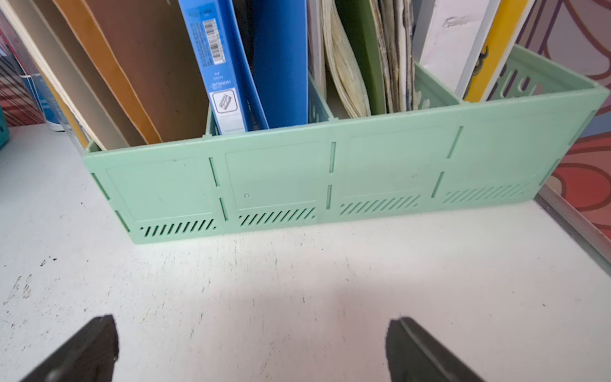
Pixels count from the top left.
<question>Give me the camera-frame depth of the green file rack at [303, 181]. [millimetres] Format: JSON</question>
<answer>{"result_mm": 203}</answer>
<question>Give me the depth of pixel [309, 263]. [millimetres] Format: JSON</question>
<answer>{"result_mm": 214}</answer>
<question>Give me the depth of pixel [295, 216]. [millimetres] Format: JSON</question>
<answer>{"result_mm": 227}</answer>
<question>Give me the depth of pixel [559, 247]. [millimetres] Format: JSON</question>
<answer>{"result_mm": 235}</answer>
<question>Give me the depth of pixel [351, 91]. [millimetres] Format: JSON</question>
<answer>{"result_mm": 216}</answer>
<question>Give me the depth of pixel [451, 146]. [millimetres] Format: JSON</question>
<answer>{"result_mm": 205}</answer>
